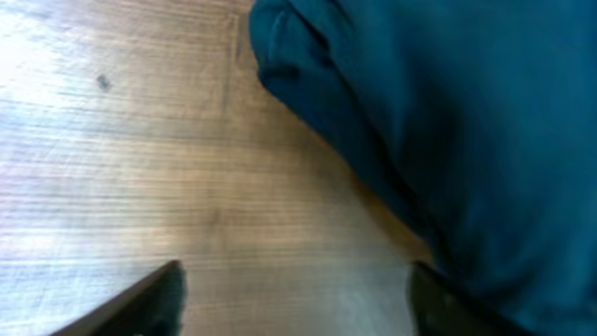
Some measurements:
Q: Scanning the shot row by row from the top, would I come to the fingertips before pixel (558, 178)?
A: nope
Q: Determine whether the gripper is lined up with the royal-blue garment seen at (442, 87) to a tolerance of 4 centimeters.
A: nope
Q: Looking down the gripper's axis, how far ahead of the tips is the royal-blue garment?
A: 5.0 centimeters
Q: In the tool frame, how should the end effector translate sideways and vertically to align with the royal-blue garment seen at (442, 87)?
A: right by 5.7 centimeters, up by 4.9 centimeters
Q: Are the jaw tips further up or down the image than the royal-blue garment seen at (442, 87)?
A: down
